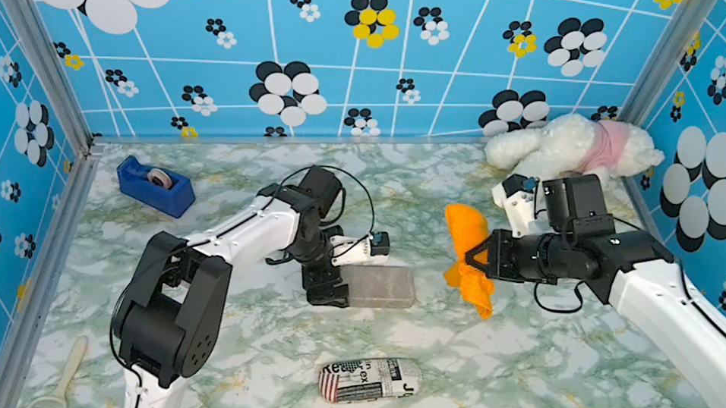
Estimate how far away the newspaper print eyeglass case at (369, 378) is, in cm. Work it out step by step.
Physical size: about 15.5 cm
Endpoints: (319, 383), (419, 373)
Apparent size = sqrt((419 - 319)^2 + (383 - 373)^2) = 100 px
Focal length: about 560 px
Depth = focal length * physical size / apparent size = 560 * 15.5 / 100 = 86.8 cm
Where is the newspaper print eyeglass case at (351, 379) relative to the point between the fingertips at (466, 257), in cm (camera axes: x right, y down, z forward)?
-17.2, 19.1, 2.1
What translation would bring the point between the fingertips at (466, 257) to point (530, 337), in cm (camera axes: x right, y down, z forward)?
13.5, 14.7, 10.3
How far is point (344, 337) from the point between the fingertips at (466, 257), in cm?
25.3
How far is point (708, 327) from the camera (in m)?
0.50
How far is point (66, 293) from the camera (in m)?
1.00
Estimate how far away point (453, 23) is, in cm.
105.8
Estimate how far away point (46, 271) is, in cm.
105.9
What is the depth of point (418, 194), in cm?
114.0
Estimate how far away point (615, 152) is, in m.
1.08
